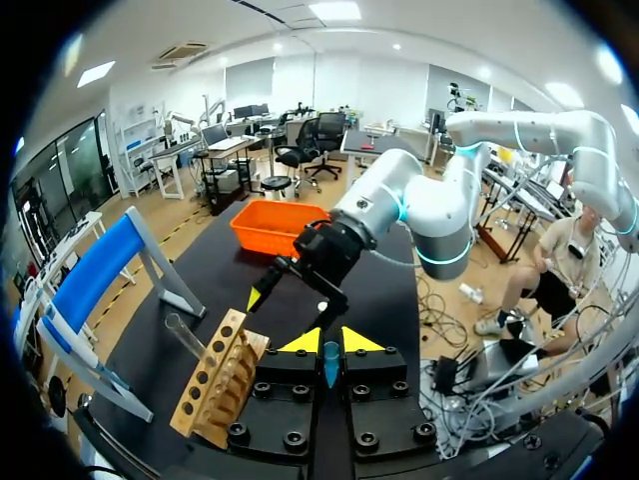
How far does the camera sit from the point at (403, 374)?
75 millimeters.
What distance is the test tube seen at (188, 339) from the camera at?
195 millimeters.
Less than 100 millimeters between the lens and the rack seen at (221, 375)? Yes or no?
No.
